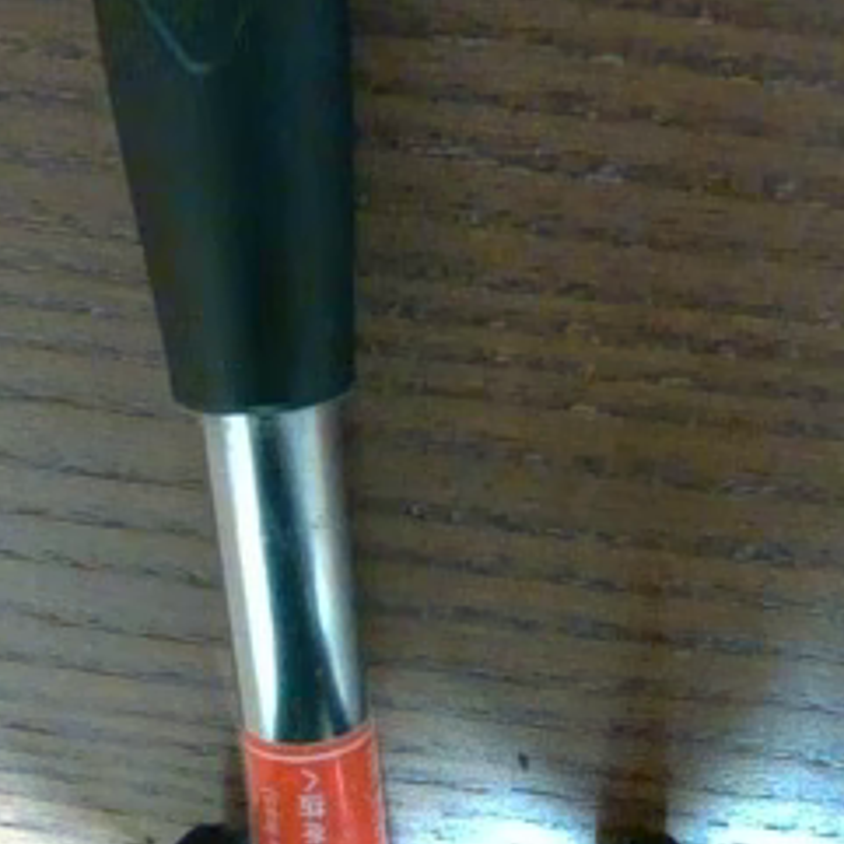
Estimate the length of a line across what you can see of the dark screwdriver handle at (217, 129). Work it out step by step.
Physical size ≈ 1.4 cm
Endpoints: (119, 139), (349, 116)
Apparent size = √((349 − 119)² + (139 − 116)²) = 231 px
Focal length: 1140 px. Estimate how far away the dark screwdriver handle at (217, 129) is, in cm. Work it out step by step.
Distance from the camera = focal length × physical size / apparent size = 1140 × 1.4 / 231 = 6.9 cm
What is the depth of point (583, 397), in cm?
8.3
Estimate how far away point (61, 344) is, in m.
0.086
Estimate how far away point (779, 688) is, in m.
0.090
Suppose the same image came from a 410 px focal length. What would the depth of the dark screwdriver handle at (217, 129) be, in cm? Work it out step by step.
Distance from the camera = focal length × physical size / apparent size = 410 × 1.4 / 231 = 2.5 cm
